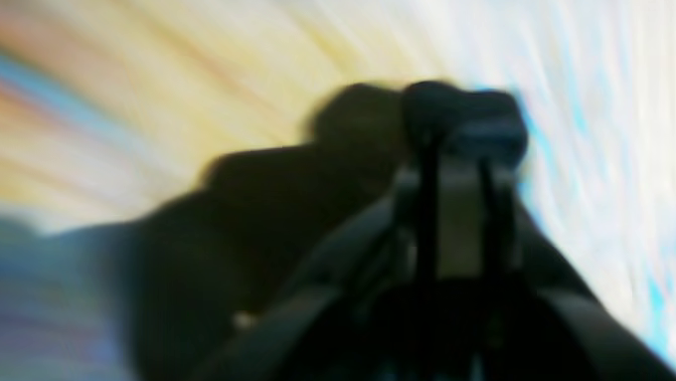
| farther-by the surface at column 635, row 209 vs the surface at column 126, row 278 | 82 mm |
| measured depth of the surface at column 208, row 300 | 140 mm |
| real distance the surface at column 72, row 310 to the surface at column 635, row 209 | 205 mm |
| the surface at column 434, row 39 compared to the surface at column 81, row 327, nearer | the surface at column 81, row 327 |
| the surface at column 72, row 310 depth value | 128 mm |
